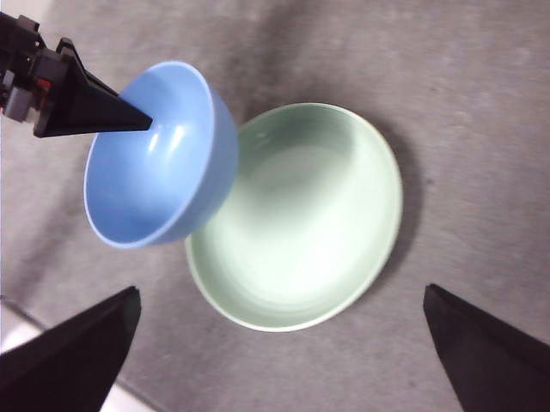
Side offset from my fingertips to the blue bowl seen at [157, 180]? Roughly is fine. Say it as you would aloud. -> left eleven centimetres
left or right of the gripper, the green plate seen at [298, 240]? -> right
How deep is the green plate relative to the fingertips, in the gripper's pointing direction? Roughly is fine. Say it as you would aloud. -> twenty centimetres
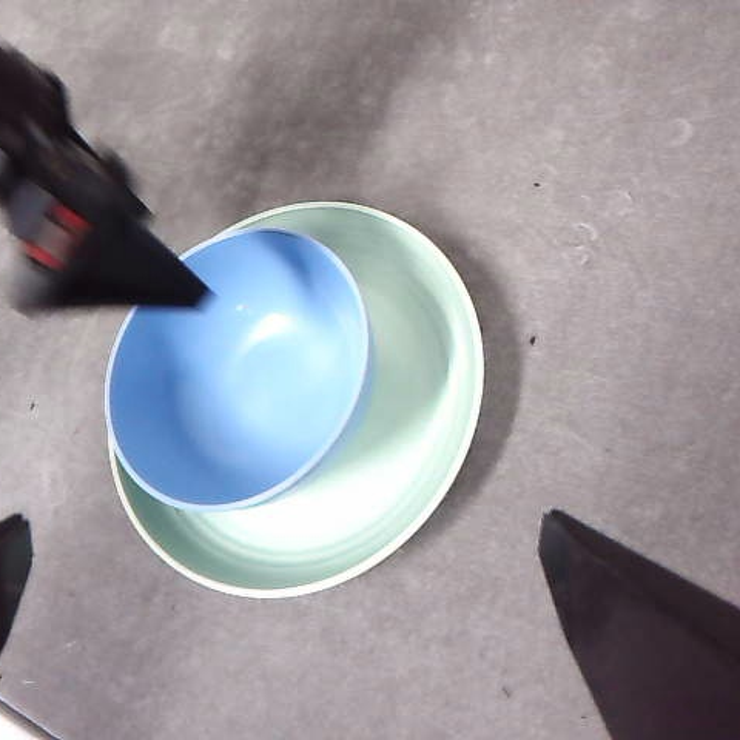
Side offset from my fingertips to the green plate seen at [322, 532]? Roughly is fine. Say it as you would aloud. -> right two centimetres
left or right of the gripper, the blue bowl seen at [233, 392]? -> left
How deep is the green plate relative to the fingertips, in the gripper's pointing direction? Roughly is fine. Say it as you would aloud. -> eighteen centimetres
